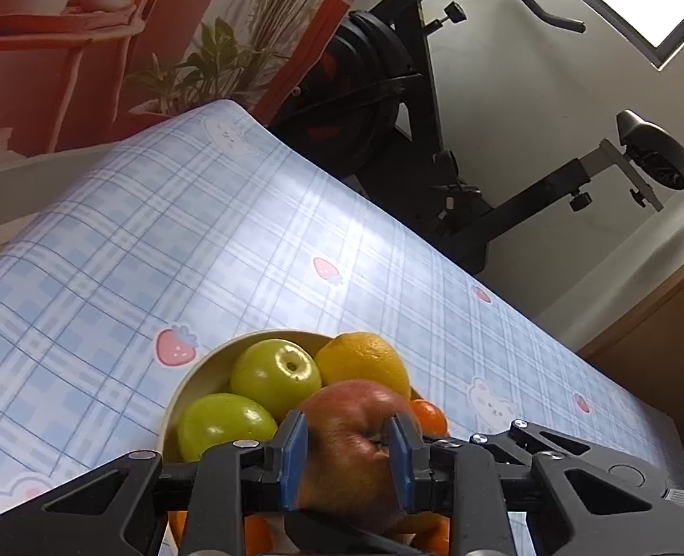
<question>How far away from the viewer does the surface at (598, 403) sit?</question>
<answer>0.519 m</answer>
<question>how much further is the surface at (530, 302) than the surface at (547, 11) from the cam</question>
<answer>0.308 m</answer>
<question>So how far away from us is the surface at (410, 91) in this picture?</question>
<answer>1.068 m</answer>
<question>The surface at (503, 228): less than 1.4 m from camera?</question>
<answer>Yes</answer>
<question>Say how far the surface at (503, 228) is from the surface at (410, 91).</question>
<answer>0.393 m</answer>
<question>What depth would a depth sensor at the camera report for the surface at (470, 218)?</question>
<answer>1.099 m</answer>
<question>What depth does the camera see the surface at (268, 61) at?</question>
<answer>0.933 m</answer>
